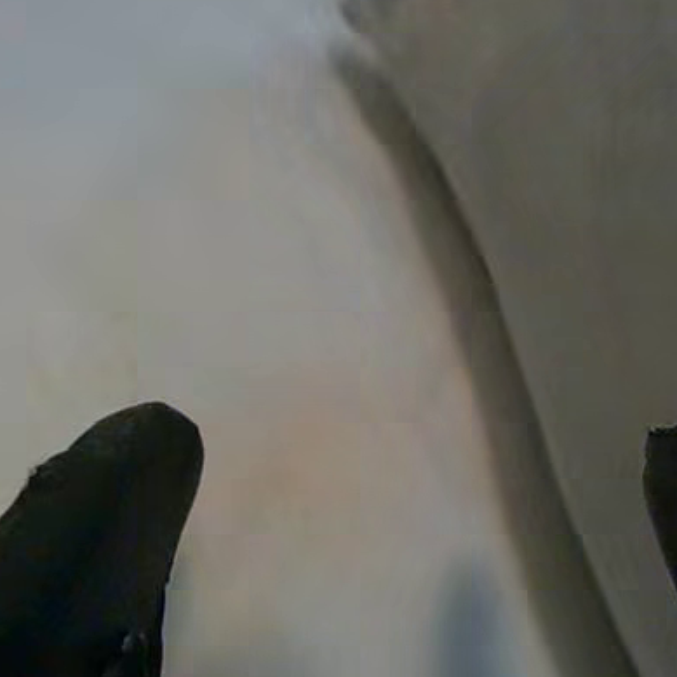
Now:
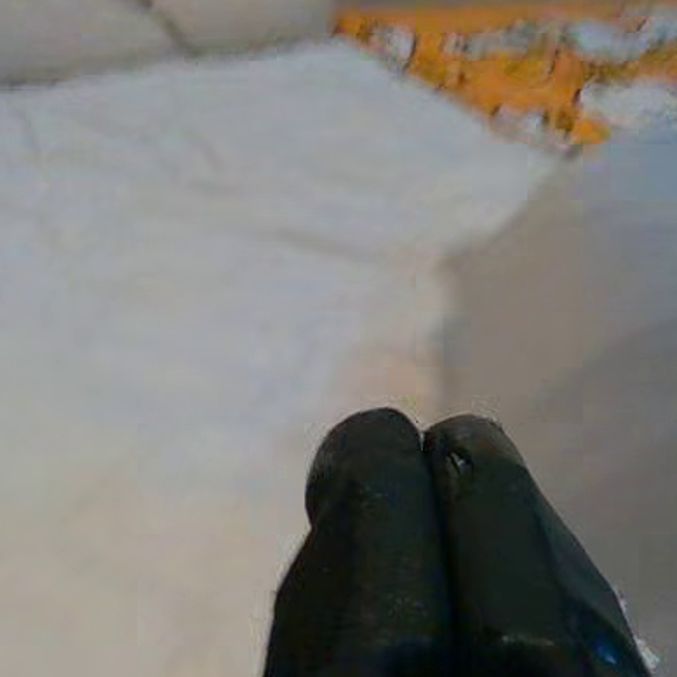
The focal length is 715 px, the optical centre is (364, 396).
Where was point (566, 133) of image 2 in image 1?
out of view
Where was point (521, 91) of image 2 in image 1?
out of view
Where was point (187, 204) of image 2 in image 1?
out of view
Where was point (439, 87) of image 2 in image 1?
out of view
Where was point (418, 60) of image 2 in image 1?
out of view
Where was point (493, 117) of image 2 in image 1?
out of view
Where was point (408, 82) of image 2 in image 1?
out of view
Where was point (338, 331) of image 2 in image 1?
out of view
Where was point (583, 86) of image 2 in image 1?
out of view
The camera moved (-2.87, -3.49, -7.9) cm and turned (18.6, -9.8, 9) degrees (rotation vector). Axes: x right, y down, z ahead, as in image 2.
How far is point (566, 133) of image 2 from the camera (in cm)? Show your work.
Same point in image 1: out of view, so can't triangulate
Depth: about 69.6 cm
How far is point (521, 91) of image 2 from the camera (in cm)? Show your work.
Same point in image 1: out of view, so can't triangulate
Depth: about 78.5 cm
